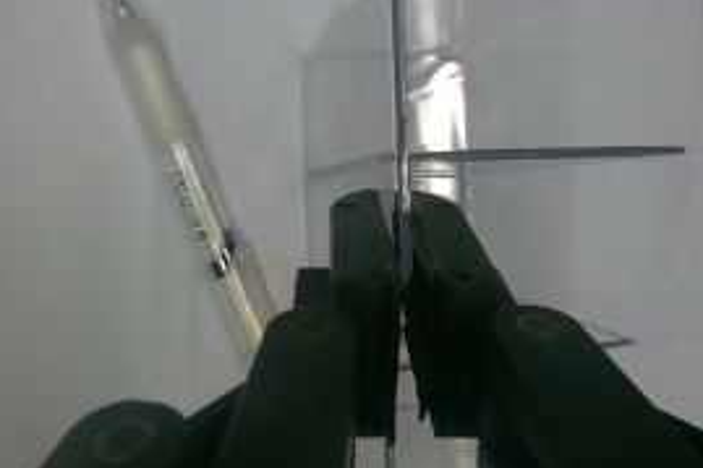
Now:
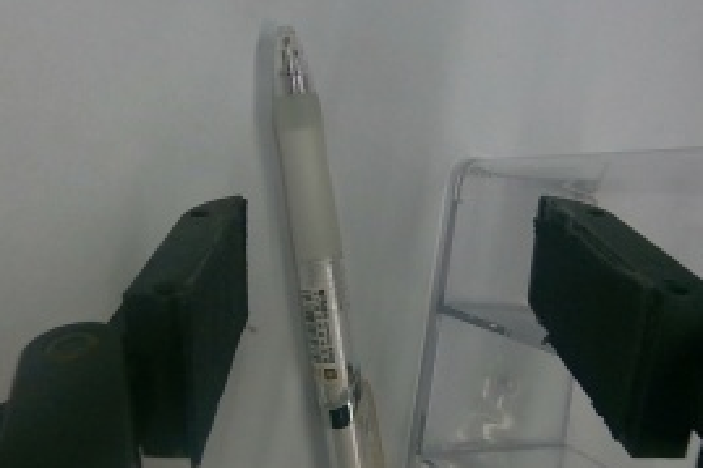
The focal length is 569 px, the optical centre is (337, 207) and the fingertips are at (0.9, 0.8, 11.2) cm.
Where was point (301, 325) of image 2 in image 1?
[174, 199]
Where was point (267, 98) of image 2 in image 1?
[109, 29]
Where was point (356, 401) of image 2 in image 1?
[231, 254]
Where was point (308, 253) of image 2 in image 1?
[163, 143]
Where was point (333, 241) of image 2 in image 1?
[183, 130]
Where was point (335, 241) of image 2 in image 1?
[188, 130]
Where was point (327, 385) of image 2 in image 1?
[202, 244]
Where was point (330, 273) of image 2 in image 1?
[184, 154]
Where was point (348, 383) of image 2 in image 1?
[220, 241]
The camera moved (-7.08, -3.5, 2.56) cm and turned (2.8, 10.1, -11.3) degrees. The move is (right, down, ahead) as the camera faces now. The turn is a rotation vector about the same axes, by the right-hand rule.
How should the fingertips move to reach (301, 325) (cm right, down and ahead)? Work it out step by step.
Same point in image 1: (174, 199)
Lens distortion: small
Without the rotation = (174, 199) rotated by (-2.8, -10.1, 11.3) degrees = (62, 183)
Disparity in x = 62 - 301 = -239 px
Pixels from centre = 62 - 337 = -275 px
Depth = (focal length * move right - pixels from centre * move ahead) / disparity = (569 * (-7.08) - (-275) * 2.56) / (-239) = (-4028.52 - (-704)) / (-239) = -3324.52 / (-239) = 13.9 cm
Right of the camera = (x - centre x) * depth / focal length = (301 - 337) * 13.9 / 569 = -0.9 cm
Down from the camera = (y - centre y) * depth / focal length = (325 - 207) * 13.9 / 569 = 2.9 cm
Offset = (right, down, depth) - fingertips = (-0.9, 2.9, 13.9) - (0.9, 0.8, 11.2) = (-1.8, 2.1, 2.7) cm
Is that point where the fingertips would close? no
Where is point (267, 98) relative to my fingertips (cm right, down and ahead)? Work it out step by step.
Same point in image 1: (109, 29)
Lens distortion: small
Without the rotation = (109, 29) rotated by (-2.8, -10.1, 11.3) degrees = (29, -9)
Disparity in x = 29 - 267 = -238 px
Pixels from centre = 29 - 337 = -308 px
Depth = (focal length * move right - pixels from centre * move ahead) / disparity = (569 * (-7.08) - (-308) * 2.56) / (-238) = (-4028.52 - (-788.48)) / (-238) = -3240.04 / (-238) = 13.6 cm
Right of the camera = (x - centre x) * depth / focal length = (267 - 337) * 13.6 / 569 = -1.7 cm
Down from the camera = (y - centre y) * depth / focal length = (98 - 207) * 13.6 / 569 = -2.6 cm
Offset = (right, down, depth) - fingertips = (-1.7, -2.6, 13.6) - (0.9, 0.8, 11.2) = (-2.6, -3.4, 2.4) cm
Is that point where the fingertips would close? no
